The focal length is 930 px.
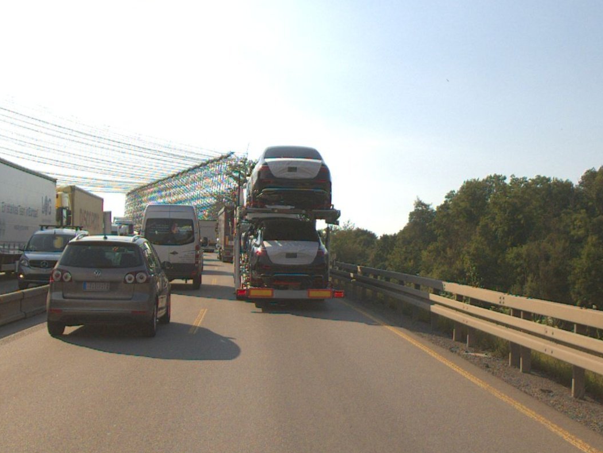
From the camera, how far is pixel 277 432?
7491 millimetres

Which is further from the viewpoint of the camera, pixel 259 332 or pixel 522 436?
pixel 259 332

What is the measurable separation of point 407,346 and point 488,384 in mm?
3791

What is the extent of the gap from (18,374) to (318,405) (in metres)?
3.83

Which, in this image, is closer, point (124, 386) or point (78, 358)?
point (124, 386)

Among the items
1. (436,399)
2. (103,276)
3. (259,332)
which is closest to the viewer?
(436,399)

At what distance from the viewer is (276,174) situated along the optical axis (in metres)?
21.0

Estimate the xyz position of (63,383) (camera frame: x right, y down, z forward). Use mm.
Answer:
(-2599, 1633, 10088)

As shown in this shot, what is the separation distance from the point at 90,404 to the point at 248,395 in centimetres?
158

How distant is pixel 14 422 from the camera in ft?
25.4

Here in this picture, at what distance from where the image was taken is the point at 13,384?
982 centimetres

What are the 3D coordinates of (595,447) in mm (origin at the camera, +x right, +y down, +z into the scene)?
(2294, 1644, 7246)

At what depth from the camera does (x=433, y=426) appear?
796 cm

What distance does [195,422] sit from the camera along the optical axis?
7.94 m

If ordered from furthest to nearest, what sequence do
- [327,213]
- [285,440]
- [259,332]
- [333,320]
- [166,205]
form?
[166,205]
[327,213]
[333,320]
[259,332]
[285,440]

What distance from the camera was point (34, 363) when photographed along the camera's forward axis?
11.5 metres

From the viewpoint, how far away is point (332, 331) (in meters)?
16.5

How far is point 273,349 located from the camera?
13.5 metres

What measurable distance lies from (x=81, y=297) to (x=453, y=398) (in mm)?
6973

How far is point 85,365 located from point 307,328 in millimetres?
6294

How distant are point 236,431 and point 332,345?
22.0 feet

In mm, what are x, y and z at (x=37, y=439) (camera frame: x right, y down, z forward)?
(-2033, 1556, 7096)

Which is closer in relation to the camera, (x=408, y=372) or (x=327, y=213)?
(x=408, y=372)
